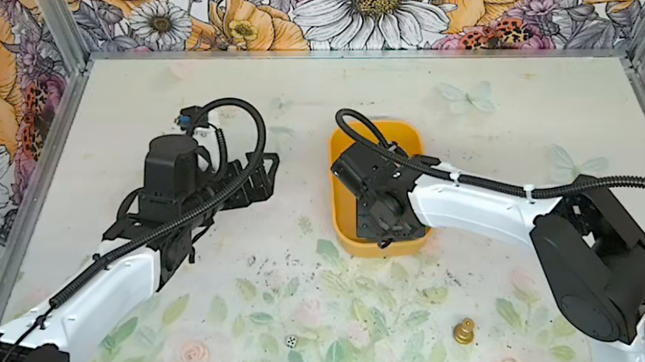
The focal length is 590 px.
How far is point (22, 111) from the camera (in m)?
1.067
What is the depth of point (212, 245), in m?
0.965
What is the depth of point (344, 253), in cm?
95.0
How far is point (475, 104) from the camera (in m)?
1.160
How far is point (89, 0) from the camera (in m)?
1.176
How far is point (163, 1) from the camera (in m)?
1.180
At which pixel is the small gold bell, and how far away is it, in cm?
(463, 333), 85.0 cm
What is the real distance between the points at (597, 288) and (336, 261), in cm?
49.5
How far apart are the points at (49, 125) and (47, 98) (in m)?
0.056
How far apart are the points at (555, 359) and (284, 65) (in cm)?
72.7
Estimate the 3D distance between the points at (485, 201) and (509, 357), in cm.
37.5
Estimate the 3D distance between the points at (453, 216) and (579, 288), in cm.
16.1
